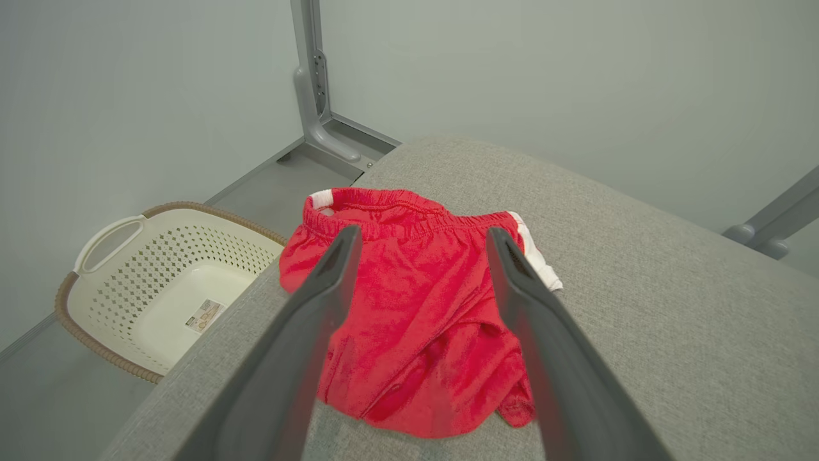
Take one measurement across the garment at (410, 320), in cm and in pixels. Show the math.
Actual size ≈ 15.1 cm
Edge pixels: (388, 428), (435, 202)
Apparent size = √((435 − 388)² + (428 − 202)²) = 231 px
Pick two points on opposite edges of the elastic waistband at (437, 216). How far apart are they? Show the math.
Actual size ≈ 16.2 cm
Edge pixels: (303, 211), (514, 220)
Apparent size = √((514 − 303)² + (220 − 211)²) = 211 px
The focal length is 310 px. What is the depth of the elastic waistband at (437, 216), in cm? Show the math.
Depth = focal length × actual size / apparent size = 310 × 16.2 / 211 = 23.8 cm
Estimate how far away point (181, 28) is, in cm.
43.3
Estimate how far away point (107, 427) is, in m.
0.441
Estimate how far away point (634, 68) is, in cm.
48.2
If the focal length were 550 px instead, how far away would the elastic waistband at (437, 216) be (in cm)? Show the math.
Depth = focal length × actual size / apparent size = 550 × 16.2 / 211 = 42.2 cm
